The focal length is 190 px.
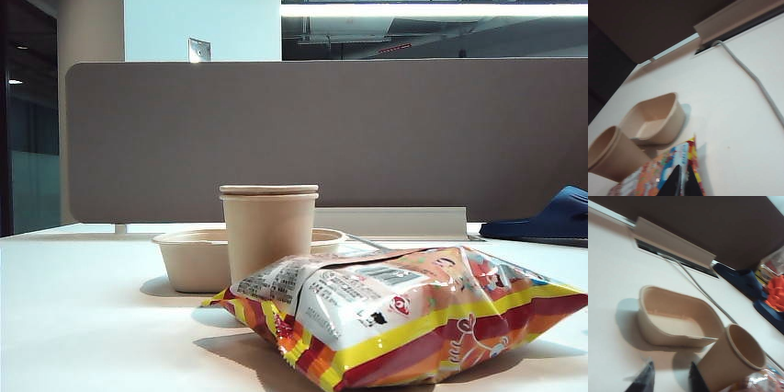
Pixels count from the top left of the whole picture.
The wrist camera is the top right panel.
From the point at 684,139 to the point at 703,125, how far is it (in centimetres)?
4.3

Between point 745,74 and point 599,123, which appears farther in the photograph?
point 599,123

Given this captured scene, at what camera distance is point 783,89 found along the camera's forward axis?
0.27 m

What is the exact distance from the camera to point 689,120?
1.221 feet

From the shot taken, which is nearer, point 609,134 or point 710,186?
point 710,186

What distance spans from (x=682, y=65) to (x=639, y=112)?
8.78 inches

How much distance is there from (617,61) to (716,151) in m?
3.51

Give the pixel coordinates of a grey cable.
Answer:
(771, 102)

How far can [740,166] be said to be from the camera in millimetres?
232

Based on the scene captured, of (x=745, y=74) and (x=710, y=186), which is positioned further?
(x=745, y=74)

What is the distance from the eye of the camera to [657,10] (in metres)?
0.68

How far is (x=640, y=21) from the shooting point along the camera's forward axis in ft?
2.41

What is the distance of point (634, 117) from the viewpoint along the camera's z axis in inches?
18.59

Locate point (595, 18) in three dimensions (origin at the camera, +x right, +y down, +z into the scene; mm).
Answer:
(-372, -329, 797)

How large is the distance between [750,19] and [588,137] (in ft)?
2.23

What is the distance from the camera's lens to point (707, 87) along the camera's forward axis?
1.360 feet

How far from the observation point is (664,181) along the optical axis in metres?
0.22

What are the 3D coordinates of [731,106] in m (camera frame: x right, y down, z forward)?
(0.079, 0.015, 0.321)
